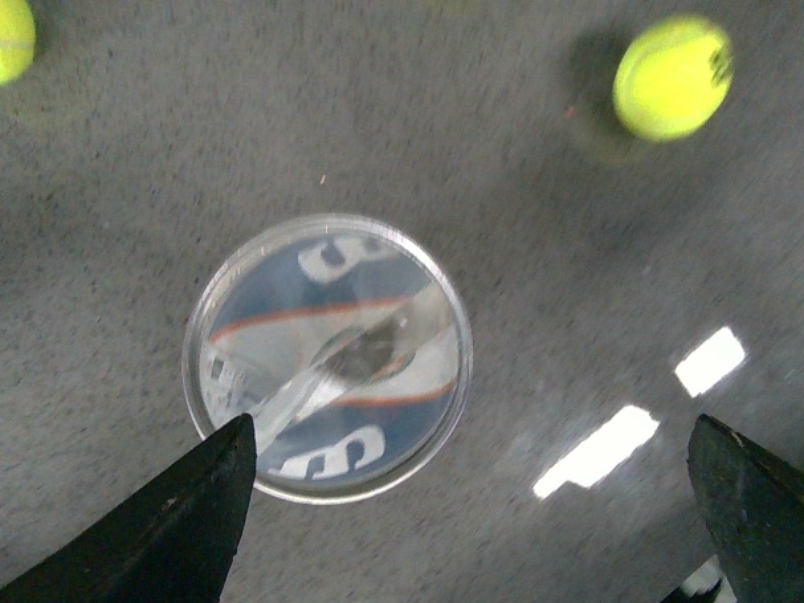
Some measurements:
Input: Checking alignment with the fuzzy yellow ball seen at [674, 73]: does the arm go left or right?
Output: The fuzzy yellow ball seen at [674, 73]? right.
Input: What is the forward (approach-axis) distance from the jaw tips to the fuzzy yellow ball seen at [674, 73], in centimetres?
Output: Approximately 26.0 centimetres.
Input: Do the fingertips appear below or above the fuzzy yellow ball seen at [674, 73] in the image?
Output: The fingertips appear below the fuzzy yellow ball seen at [674, 73] in the image.
